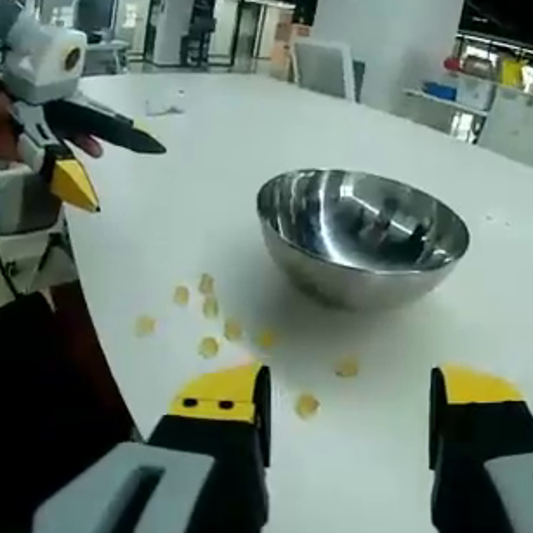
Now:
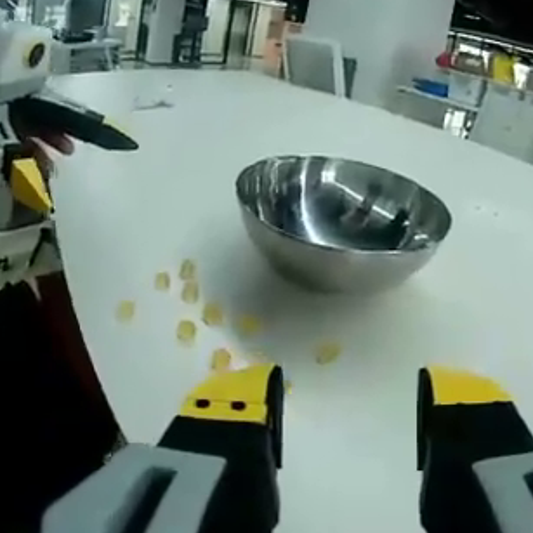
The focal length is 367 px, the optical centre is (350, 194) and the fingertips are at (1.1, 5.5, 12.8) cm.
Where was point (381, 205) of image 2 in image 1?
[399, 221]
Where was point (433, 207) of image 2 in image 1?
[451, 223]
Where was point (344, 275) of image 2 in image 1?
[364, 293]
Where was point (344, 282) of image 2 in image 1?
[363, 299]
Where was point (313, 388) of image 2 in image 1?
[333, 401]
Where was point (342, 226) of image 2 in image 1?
[361, 241]
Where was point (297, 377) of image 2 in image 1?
[318, 391]
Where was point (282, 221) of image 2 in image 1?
[301, 235]
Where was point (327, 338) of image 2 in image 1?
[346, 352]
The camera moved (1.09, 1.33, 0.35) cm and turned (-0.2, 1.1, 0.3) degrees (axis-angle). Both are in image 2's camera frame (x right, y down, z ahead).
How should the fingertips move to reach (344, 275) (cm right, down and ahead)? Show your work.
In image 1: (364, 293)
Lens distortion: too large to triangulate
Depth by eye ≈ 25.9 cm
Right of the camera = (x - centre x) * depth / focal length = (344 - 350) * 25.9 / 367 = -0.4 cm
Down from the camera = (y - centre y) * depth / focal length = (275 - 194) * 25.9 / 367 = 5.7 cm
Offset = (right, down, depth) - fingertips = (-0.4, 5.7, 25.9) - (1.1, 5.5, 12.8) = (-1.5, 0.2, 13.1) cm
Is that point where the fingertips would close? no
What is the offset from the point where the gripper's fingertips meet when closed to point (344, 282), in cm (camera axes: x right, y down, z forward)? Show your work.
In image 1: (363, 299)
Lens distortion: too large to triangulate
Depth by eye ≈ 26.7 cm
Right of the camera = (x - centre x) * depth / focal length = (344 - 350) * 26.7 / 367 = -0.4 cm
Down from the camera = (y - centre y) * depth / focal length = (282 - 194) * 26.7 / 367 = 6.4 cm
Offset = (right, down, depth) - fingertips = (-0.4, 6.4, 26.7) - (1.1, 5.5, 12.8) = (-1.5, 0.9, 13.9) cm
Is that point where the fingertips would close? no
